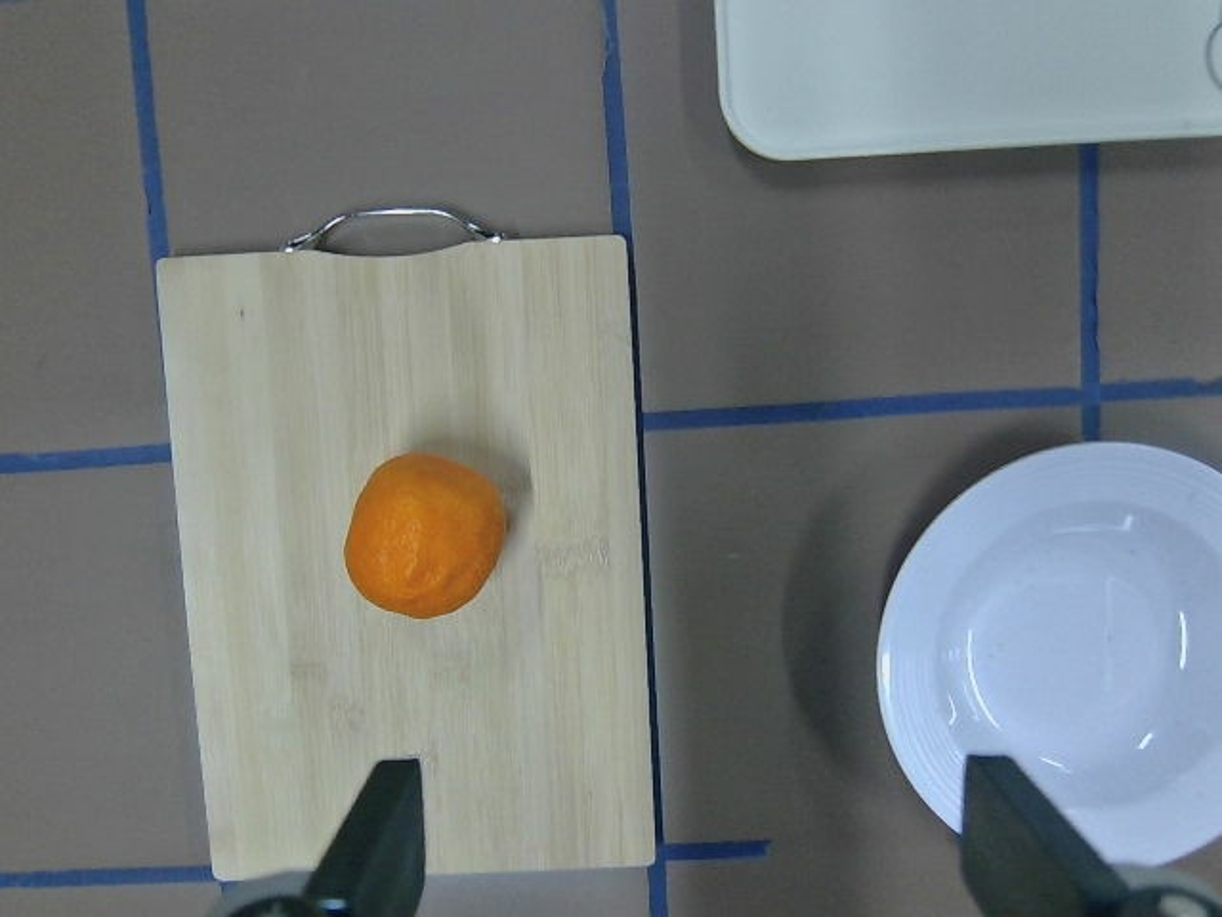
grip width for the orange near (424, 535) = 6.9 cm
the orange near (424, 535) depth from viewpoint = 38.9 cm
